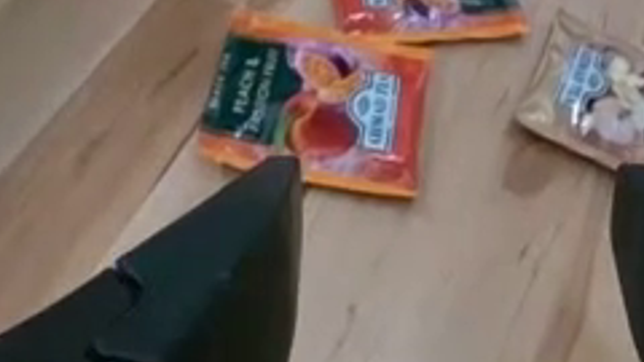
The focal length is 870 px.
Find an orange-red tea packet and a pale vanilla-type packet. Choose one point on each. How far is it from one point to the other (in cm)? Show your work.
Orange-red tea packet: pixel (317, 92), depth ≈ 30.9 cm
Pale vanilla-type packet: pixel (597, 105), depth ≈ 32.6 cm
Difference in the image plane ≈ 10.3 cm
Depth difference = 32.6 − 30.9 = 1.7 cm
Total distance = √(difference in the image plane² + depth difference²) = √(10.3² + 1.7²) = 10.4 cm
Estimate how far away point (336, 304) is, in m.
0.268
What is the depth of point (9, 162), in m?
0.277
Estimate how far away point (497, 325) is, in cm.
27.2
